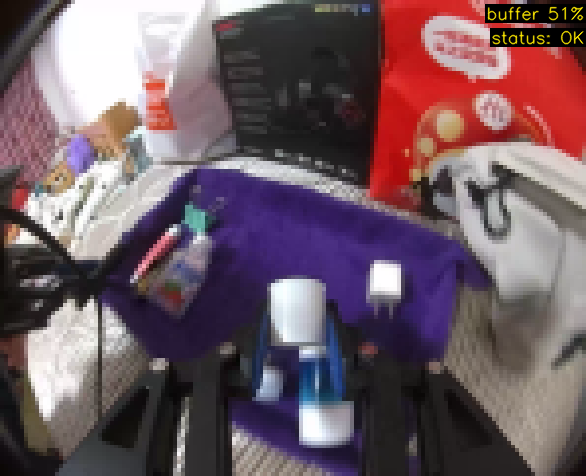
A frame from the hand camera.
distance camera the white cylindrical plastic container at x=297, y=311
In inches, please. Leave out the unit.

4.1

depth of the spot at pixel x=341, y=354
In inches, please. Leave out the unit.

3.0

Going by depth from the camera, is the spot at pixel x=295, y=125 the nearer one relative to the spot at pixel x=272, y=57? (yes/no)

no

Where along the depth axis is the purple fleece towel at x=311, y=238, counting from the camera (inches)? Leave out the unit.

9.0

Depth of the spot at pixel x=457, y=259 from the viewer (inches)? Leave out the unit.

6.2

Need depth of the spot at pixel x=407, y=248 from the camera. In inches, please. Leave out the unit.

7.6

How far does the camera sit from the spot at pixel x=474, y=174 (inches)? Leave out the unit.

4.8

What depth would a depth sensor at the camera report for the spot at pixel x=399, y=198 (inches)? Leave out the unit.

9.1

